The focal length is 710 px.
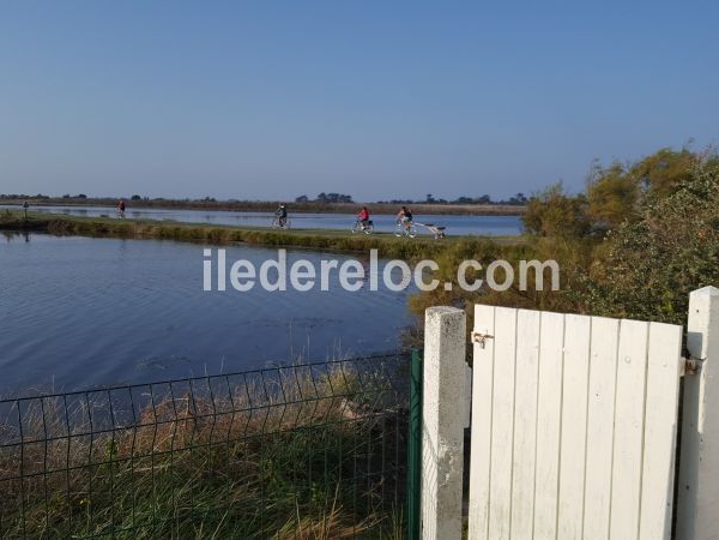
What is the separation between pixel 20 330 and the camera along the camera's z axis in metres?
18.6

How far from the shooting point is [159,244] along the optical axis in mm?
44575

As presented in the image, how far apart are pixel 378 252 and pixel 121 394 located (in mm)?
23180

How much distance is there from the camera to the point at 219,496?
15.8ft

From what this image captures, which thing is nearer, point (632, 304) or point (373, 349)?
point (632, 304)

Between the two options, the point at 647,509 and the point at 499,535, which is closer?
the point at 647,509

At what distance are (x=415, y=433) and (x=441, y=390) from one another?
1.55 feet

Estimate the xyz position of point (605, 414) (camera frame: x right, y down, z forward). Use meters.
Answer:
(1.16, 0.68, 3.32)

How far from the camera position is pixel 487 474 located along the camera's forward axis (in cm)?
397

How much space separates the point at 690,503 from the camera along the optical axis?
10.5 ft

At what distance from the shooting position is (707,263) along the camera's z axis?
249 inches

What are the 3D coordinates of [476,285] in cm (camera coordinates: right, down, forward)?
(236, 30, 1436)

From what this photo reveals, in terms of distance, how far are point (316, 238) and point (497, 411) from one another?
36.7 metres

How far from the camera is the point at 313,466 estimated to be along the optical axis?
6.01 meters

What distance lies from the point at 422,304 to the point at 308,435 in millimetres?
9965

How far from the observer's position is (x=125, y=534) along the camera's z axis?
171 inches

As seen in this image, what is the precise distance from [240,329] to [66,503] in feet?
46.3

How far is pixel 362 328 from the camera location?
19163 millimetres

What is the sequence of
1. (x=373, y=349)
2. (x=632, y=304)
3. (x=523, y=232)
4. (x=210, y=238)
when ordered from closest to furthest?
(x=632, y=304), (x=373, y=349), (x=523, y=232), (x=210, y=238)

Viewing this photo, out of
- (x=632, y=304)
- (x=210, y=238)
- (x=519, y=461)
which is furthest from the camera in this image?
(x=210, y=238)

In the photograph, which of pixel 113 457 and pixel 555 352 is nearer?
pixel 555 352

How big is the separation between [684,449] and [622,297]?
418 centimetres

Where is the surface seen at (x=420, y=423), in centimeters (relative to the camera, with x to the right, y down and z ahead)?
(36, 90, 420)
